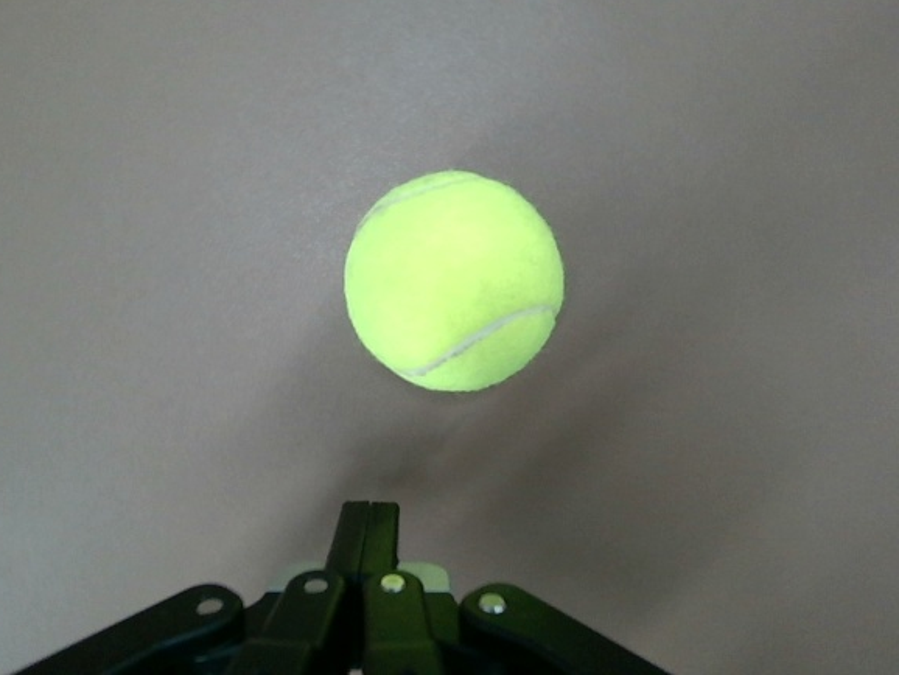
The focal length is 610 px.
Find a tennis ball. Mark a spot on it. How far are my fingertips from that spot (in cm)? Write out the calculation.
Where the fingertips would meet: at (368, 536), depth ≈ 16.4 cm
Tennis ball: at (454, 269), depth ≈ 16.4 cm
Forward = object depth - fingertip depth = 16.4 - 16.4 = 0.0 cm
Right of the fingertips ≈ 2.4 cm
Down from the fingertips ≈ -7.3 cm
Straight-line distance = √(forward² + right² + down²) = √(0.0² + 2.4² + (-7.3)²) = 7.7 cm
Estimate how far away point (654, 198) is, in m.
0.21
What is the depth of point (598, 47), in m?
0.21
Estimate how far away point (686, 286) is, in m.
0.21
